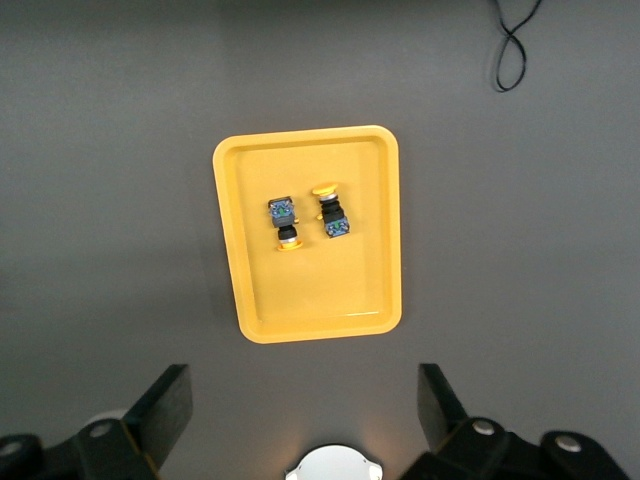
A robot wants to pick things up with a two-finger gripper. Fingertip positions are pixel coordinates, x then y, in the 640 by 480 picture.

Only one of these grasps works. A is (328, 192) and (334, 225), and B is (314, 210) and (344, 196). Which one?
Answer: B

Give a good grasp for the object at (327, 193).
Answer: [[315, 214], [348, 204]]

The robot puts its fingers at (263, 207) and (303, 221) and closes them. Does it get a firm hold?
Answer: Yes

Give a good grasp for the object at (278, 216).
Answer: [[269, 225], [304, 219]]

